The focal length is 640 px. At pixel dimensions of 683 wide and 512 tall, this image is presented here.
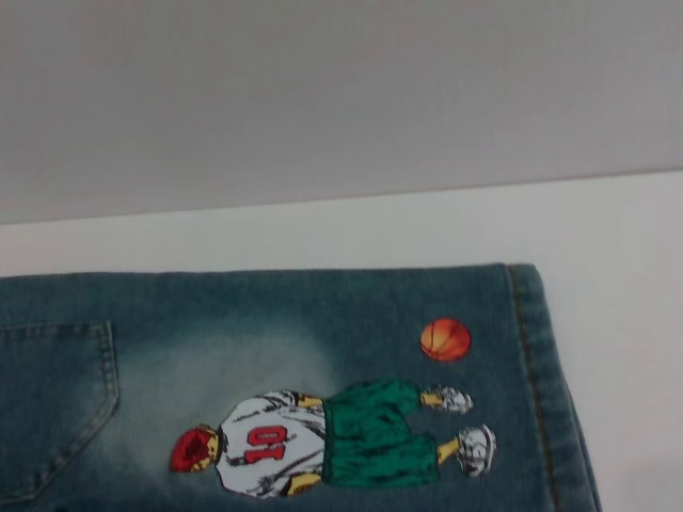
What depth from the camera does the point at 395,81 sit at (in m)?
0.33

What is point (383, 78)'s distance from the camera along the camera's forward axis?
12.77 inches

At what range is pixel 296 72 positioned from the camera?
0.32 meters

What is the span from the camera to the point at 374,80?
1.068 feet

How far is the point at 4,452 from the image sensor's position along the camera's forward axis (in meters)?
0.30
